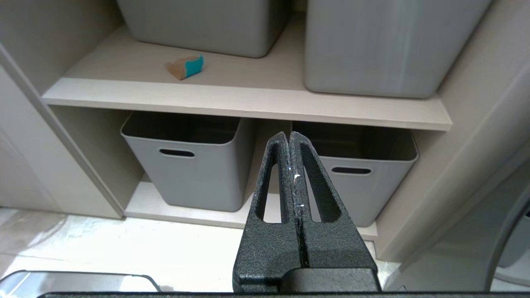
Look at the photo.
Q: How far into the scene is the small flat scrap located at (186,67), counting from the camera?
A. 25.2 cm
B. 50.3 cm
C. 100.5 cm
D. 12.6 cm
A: B
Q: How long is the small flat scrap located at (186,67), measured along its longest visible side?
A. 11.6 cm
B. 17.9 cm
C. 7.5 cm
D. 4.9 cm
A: C
